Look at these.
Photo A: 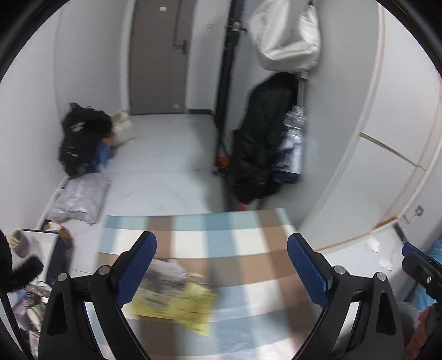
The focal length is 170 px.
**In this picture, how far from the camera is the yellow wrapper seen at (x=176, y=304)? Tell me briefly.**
It's roughly 8.1 inches from the lens.

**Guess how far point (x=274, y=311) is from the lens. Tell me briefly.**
That's 9.1 inches.

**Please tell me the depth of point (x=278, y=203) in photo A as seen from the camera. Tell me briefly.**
The camera is 22.9 inches from point (x=278, y=203) in photo A.

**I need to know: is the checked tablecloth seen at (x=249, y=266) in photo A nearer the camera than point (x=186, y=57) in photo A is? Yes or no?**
Yes.

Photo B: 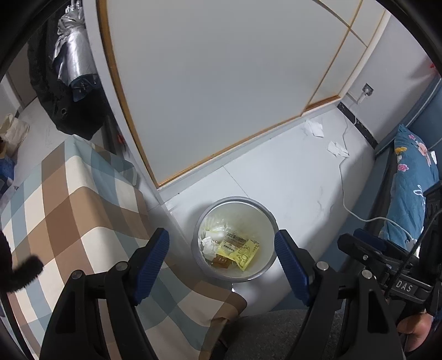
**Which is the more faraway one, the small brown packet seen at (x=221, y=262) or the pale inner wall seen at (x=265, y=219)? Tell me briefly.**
It would be the small brown packet.

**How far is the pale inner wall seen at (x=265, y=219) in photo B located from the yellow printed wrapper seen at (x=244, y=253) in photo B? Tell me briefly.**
My estimate is 4.9 inches.

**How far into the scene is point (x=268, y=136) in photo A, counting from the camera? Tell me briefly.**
Somewhere near 17.5 inches.

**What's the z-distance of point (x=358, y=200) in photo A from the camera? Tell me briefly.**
About 17.7 inches from the camera.

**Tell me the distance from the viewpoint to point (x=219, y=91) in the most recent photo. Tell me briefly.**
12.7 inches, roughly.

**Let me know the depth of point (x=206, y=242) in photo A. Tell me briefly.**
About 12.9 inches from the camera.

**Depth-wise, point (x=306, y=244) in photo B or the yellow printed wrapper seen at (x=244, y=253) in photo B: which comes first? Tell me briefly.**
It's the yellow printed wrapper seen at (x=244, y=253) in photo B.

